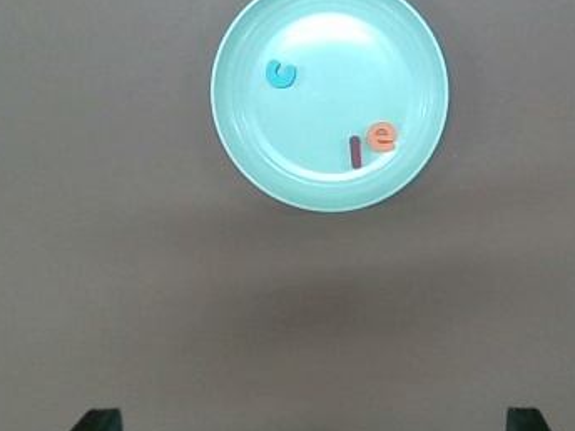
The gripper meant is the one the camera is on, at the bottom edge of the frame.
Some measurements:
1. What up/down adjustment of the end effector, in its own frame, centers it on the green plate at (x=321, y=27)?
Shift 155 millimeters up.
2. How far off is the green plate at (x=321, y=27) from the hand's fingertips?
About 427 millimeters straight-line.
